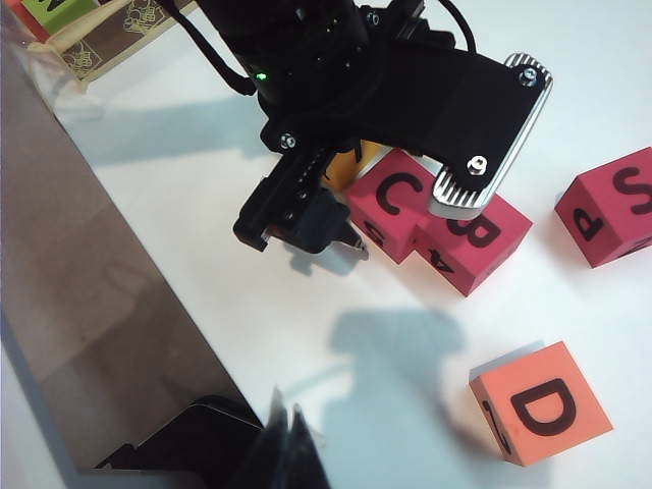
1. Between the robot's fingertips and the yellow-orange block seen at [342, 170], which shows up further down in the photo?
the robot's fingertips
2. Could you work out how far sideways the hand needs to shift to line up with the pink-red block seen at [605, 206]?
17.2 cm right
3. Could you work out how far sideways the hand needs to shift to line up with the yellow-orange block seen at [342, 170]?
1.2 cm right
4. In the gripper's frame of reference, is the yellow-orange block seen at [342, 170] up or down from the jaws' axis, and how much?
5.5 cm down
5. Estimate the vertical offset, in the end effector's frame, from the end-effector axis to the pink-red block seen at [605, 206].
4.8 cm down
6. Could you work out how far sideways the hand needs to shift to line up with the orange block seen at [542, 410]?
12.0 cm right
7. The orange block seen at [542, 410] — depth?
25.1 cm
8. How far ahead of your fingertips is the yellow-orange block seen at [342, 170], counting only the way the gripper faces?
26.7 cm
